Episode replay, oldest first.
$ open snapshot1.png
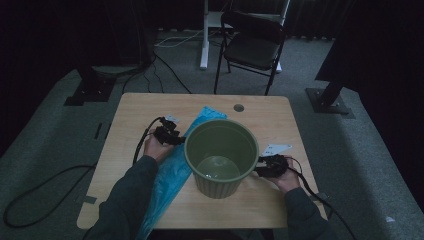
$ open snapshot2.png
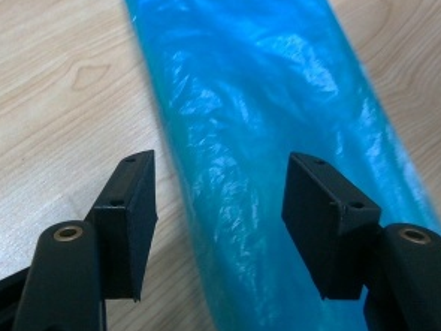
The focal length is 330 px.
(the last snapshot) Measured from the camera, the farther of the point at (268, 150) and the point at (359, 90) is the point at (359, 90).
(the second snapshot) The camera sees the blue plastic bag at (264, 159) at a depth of 14.8 cm.
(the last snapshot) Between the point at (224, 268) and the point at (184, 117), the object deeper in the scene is the point at (184, 117).
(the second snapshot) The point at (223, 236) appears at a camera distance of 13.1 cm.
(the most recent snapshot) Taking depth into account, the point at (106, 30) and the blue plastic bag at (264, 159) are 10.2 cm apart.
